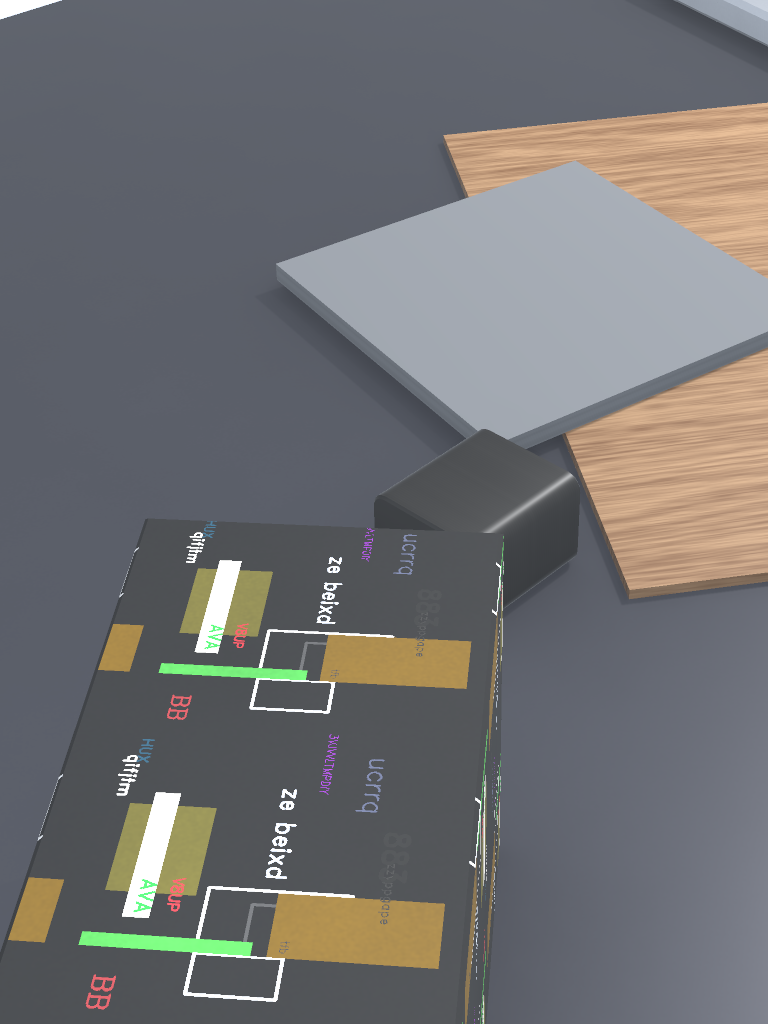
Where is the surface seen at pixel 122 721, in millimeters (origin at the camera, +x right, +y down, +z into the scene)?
(-39, 31, 271)

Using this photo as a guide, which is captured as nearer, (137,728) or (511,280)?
(137,728)

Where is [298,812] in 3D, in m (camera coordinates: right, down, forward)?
(-0.012, 0.043, 0.256)

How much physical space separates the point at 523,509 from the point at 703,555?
48 mm

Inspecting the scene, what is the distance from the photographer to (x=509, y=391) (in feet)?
1.512

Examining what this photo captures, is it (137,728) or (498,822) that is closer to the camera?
(137,728)

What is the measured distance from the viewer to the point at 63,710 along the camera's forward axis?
386 mm

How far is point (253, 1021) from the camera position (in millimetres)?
228

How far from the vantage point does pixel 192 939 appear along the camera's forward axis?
0.784 feet

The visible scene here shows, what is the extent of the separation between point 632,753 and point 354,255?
20.0cm

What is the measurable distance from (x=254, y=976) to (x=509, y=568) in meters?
0.176

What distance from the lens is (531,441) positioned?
45.0cm

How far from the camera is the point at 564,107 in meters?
0.606

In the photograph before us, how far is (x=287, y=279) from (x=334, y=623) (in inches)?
9.45

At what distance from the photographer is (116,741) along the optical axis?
0.268 metres

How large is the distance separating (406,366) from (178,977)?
259mm

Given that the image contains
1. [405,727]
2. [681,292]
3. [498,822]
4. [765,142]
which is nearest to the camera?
[405,727]

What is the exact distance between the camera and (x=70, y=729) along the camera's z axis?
1.251ft

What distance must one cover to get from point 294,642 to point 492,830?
0.177 feet

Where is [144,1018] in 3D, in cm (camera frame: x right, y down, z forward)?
(-3.0, 6.4, 22.9)

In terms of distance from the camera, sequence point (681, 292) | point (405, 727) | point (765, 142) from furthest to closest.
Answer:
point (765, 142) > point (681, 292) > point (405, 727)

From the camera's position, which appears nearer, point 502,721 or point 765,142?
point 502,721

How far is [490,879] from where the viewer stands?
310 mm
